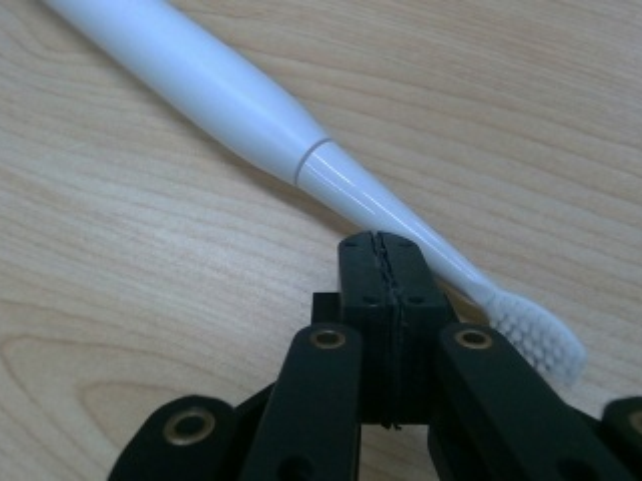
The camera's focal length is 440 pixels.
From where this photo was taken, how far away is the surface at (376, 293)? Reply in plain English.

Approximately 80 mm.

depth of the surface at (227, 109)
Reply in plain English.

125 mm, roughly.

From where the camera sits, does the surface at (133, 329) lie nearer than the surface at (396, 447)? (Y/N)

N

Need the farther of the surface at (3, 361) and the surface at (406, 81) from the camera. Reply in plain English.

the surface at (406, 81)

is the surface at (428, 195) further away than 200 mm from cam
(Y/N)

N

